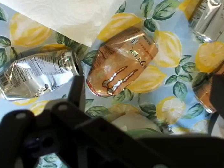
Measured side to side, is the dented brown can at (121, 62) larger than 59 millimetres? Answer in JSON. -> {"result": true}
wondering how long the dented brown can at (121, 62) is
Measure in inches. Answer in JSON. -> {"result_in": 5.6}
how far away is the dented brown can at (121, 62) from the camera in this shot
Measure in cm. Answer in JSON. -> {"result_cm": 42.3}
